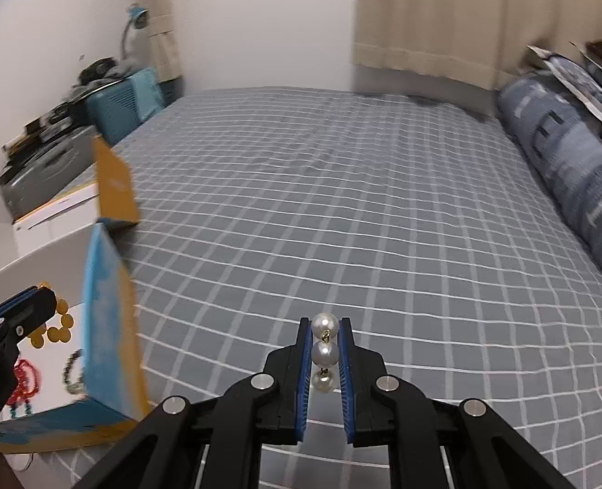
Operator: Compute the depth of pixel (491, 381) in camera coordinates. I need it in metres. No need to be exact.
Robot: roughly 0.24 metres
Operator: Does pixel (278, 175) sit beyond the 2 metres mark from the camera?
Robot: no
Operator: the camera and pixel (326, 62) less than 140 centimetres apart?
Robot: yes
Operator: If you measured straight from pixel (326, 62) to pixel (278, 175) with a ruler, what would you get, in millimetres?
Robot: roughly 697 millimetres
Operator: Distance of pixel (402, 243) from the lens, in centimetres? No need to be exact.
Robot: roughly 43 centimetres
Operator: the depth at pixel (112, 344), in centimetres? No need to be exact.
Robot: roughly 23 centimetres
